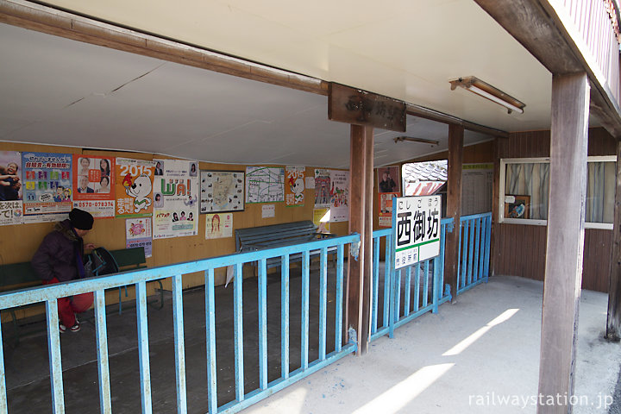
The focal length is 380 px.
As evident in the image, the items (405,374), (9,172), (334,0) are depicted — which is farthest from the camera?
(9,172)

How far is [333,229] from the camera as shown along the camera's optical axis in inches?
308

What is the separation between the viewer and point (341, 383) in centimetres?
295

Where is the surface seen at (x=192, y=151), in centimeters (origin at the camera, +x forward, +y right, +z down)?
(490, -151, -72)

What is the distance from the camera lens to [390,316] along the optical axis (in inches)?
149

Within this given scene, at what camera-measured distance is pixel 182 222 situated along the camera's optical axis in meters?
5.36

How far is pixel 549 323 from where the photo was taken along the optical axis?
182 cm

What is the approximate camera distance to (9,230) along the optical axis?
3955 mm

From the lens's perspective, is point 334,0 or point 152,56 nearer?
point 334,0

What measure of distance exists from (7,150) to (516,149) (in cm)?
689

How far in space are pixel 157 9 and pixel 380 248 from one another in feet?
23.4

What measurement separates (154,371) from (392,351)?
82.4 inches

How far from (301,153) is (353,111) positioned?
8.84 ft

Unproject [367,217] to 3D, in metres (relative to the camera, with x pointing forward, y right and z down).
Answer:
(3.43, 0.52, 0.10)

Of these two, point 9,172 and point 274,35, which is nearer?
point 274,35

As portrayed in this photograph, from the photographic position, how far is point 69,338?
12.7 feet

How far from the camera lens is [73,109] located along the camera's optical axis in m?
3.05

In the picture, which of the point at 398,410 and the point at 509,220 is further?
the point at 509,220

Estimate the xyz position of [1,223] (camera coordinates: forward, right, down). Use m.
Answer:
(3.90, -3.16, 0.17)

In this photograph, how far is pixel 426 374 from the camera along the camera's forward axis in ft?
10.2

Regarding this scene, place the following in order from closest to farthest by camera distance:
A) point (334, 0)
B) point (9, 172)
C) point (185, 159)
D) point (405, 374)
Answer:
point (334, 0) < point (405, 374) < point (9, 172) < point (185, 159)

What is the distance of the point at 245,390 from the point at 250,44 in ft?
7.96

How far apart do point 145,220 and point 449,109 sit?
13.0 ft
